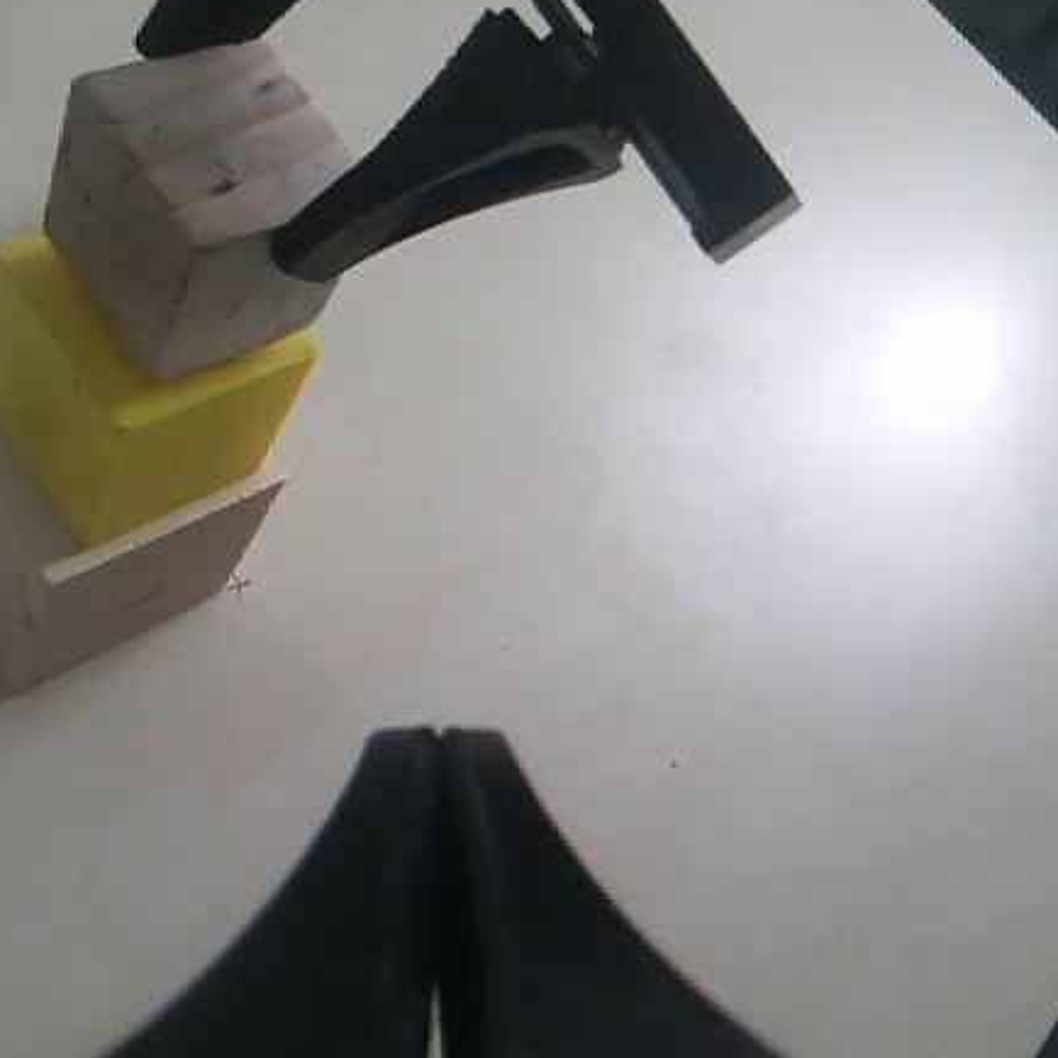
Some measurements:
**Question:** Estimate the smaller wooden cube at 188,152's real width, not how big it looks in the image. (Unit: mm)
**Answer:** 68 millimetres

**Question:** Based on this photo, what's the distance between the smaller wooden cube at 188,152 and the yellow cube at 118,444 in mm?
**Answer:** 70 millimetres

